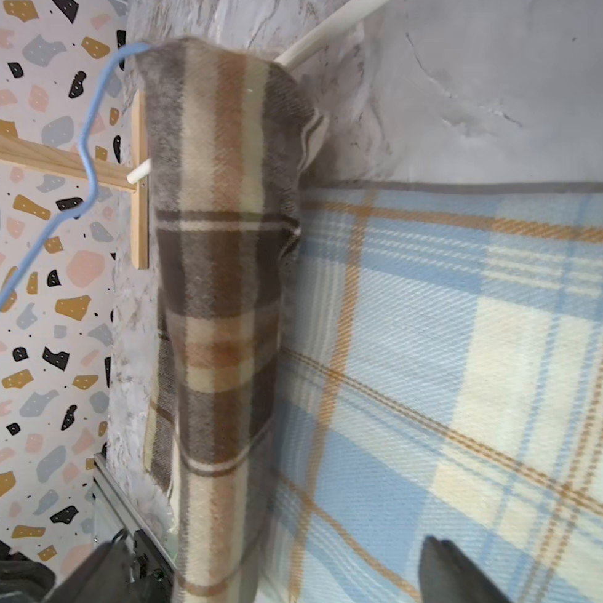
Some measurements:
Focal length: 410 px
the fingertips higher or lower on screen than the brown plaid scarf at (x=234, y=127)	lower
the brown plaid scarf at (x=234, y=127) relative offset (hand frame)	left by 0.9 inches, up by 3.1 inches, forward by 6.5 inches
